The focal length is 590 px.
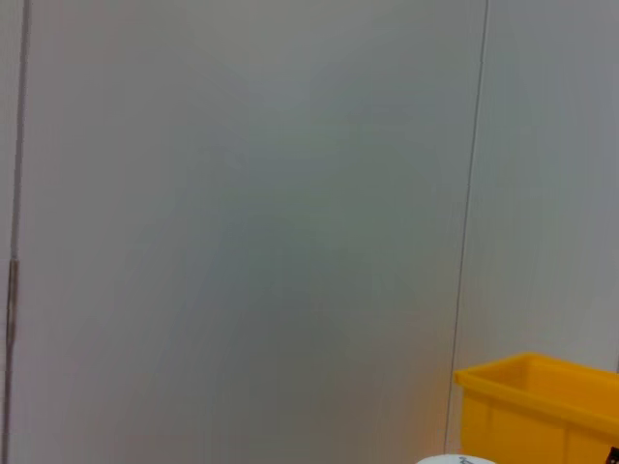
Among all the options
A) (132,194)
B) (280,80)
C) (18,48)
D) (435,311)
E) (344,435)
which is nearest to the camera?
(18,48)

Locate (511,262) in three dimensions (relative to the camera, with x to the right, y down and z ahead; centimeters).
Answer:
(22.4, 3.0, 63.8)

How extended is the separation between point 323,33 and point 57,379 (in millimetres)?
301

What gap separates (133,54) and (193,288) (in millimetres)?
154

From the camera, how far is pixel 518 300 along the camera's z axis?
65.6 centimetres

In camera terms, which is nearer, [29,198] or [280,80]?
[29,198]

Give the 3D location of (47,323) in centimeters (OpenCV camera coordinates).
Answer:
(-14.8, 5.2, 34.6)

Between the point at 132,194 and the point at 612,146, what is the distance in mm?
658

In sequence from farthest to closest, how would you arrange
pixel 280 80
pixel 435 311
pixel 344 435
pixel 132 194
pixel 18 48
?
pixel 435 311, pixel 344 435, pixel 280 80, pixel 132 194, pixel 18 48

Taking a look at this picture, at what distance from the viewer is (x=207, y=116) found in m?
0.39

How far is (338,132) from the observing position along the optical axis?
1.516 feet

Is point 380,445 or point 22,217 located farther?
point 380,445

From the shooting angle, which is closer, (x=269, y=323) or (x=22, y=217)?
(x=22, y=217)

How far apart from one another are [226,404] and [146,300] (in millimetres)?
101

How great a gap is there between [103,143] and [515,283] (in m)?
0.47

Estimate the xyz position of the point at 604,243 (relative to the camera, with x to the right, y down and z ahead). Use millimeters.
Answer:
(397, 11, 785)

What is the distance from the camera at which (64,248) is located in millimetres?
346

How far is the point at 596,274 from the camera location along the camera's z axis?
0.78m

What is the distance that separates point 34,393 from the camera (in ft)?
1.13

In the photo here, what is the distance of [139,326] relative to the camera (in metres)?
0.38

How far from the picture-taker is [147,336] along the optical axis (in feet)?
1.26

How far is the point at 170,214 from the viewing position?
0.38 metres

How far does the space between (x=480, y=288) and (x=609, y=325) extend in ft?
1.09
